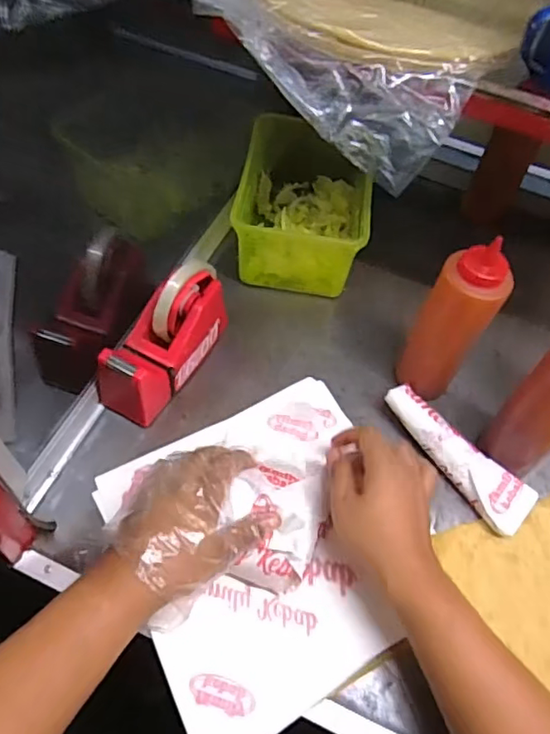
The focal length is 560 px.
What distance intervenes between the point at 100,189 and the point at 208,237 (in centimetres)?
14.4

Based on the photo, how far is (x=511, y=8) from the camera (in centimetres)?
46.9

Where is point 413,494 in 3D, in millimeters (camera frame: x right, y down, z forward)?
(115, 105, 463)

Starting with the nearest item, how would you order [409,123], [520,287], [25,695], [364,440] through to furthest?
[25,695], [409,123], [364,440], [520,287]

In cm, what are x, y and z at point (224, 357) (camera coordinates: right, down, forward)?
(-5.7, -1.1, 63.1)

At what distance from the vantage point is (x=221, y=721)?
1.430 feet

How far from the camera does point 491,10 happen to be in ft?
1.531

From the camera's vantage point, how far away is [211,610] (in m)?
0.479

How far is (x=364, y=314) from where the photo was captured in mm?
668

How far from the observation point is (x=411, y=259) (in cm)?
79.3

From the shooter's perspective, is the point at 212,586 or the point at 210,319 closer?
the point at 212,586

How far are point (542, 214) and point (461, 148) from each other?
13.9 centimetres

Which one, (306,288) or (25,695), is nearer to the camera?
(25,695)

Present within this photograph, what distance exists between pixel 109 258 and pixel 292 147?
0.324m

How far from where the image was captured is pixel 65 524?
0.519 m

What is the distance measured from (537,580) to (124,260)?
0.502 metres

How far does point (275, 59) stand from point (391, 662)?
0.496m

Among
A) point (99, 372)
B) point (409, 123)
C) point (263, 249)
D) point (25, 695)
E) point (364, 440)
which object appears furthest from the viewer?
point (263, 249)

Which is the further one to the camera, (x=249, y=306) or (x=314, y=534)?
(x=249, y=306)

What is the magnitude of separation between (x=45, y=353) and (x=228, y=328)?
7.86 inches

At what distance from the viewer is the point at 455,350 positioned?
0.546 meters

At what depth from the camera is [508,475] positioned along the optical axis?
546 mm

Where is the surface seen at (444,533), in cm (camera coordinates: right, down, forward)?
(16.1, 15.8, 53.3)
